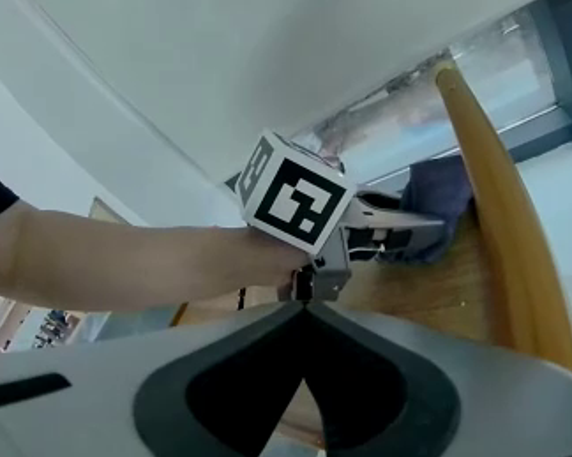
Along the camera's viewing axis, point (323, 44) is 15 in out.
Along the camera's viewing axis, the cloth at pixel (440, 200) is 10 in out.
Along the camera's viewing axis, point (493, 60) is 16 in out.
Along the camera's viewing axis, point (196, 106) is 23 in out.
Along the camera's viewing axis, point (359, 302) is 12 in out.
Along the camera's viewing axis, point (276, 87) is 19 in out.
